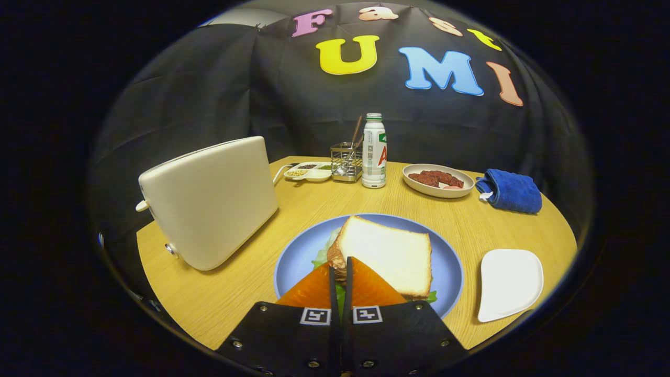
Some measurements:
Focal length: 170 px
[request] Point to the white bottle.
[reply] column 373, row 152
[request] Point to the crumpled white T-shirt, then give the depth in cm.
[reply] No crumpled white T-shirt in view, so I can't say.
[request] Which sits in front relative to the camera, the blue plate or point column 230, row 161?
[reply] The blue plate
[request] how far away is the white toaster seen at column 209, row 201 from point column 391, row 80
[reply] About 78.7cm
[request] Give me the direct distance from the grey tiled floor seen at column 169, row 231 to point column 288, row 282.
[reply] I can't find the grey tiled floor in this picture.
